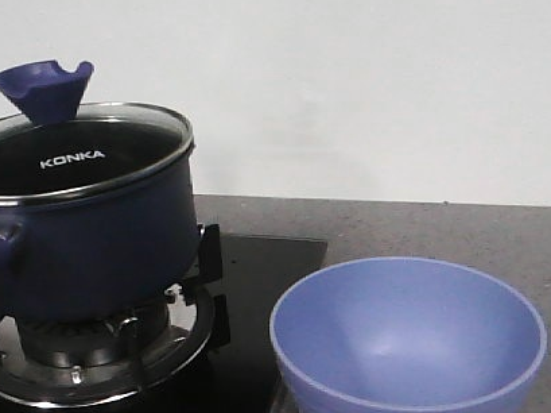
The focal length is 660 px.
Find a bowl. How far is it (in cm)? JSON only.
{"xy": [410, 356], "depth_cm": 43.5}
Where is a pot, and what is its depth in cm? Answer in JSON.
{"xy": [66, 197], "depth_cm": 36.4}
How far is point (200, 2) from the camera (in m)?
0.624
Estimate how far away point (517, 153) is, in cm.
62.4
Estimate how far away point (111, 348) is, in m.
0.451
